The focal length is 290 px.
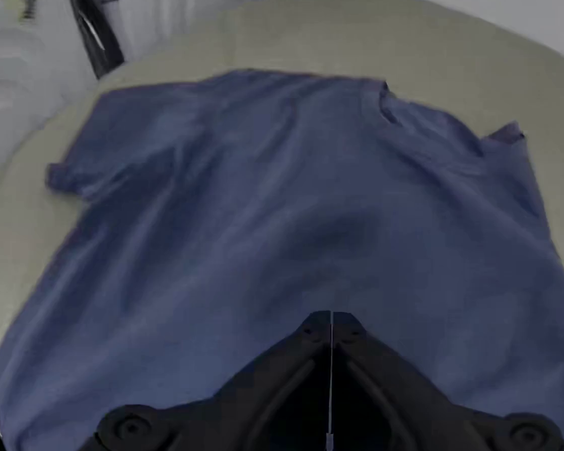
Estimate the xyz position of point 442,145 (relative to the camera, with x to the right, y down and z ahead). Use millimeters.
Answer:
(134, -67, 207)

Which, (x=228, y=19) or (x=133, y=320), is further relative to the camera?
(x=228, y=19)

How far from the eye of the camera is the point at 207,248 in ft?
0.62

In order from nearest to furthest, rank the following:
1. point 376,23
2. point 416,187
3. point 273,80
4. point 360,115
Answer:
1. point 416,187
2. point 360,115
3. point 273,80
4. point 376,23

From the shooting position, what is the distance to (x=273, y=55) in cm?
33.8

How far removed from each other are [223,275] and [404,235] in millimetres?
120

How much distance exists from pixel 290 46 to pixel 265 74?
0.10 metres

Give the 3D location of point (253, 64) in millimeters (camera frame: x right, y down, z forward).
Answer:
(-44, -202, 325)

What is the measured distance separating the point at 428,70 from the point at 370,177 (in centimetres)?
23.6

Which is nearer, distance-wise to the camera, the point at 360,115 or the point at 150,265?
the point at 150,265

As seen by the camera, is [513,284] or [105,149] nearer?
[513,284]

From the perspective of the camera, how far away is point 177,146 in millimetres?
228

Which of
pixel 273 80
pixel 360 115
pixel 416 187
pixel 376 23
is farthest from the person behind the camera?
pixel 376 23

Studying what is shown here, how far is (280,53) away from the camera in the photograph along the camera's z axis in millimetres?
341

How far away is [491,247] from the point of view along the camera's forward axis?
15.9 centimetres

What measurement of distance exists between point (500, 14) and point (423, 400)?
1.01 m

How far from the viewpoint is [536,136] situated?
22.9 centimetres

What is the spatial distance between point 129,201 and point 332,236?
6.17 inches

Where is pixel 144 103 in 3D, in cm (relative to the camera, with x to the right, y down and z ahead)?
(-16.0, -13.0, 28.1)

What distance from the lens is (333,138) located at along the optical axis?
0.752ft

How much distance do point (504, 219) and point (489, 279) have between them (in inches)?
1.92

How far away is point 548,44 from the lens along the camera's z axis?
0.47m

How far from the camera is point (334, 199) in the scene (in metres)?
0.20
